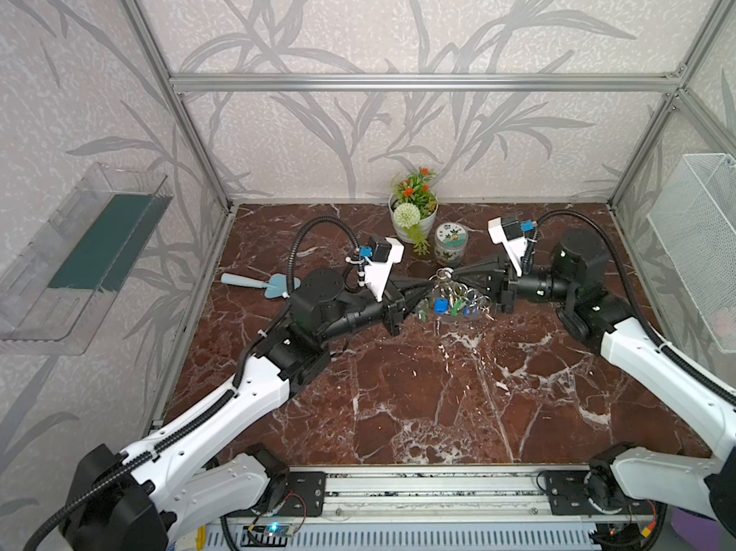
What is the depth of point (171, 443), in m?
0.433
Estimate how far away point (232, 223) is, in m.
1.216
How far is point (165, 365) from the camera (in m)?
0.964
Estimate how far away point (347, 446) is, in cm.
81.0
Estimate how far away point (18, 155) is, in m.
0.610
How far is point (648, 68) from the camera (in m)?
0.973
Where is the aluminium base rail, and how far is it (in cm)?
(375, 496), 76.0 cm
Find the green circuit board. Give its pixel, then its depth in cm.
(253, 535), 73.0 cm
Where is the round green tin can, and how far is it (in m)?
(451, 237), 1.040 m
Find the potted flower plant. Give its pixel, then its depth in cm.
(413, 203), 102.6 cm
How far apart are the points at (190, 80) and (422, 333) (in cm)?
80.1
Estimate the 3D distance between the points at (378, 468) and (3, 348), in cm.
62.0
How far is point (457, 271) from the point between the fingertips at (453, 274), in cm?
1.0
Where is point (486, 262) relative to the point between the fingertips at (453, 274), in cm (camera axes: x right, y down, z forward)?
5.0, -2.1, -1.8
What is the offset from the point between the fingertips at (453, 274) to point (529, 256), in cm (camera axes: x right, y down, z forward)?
10.8, -3.3, -6.0
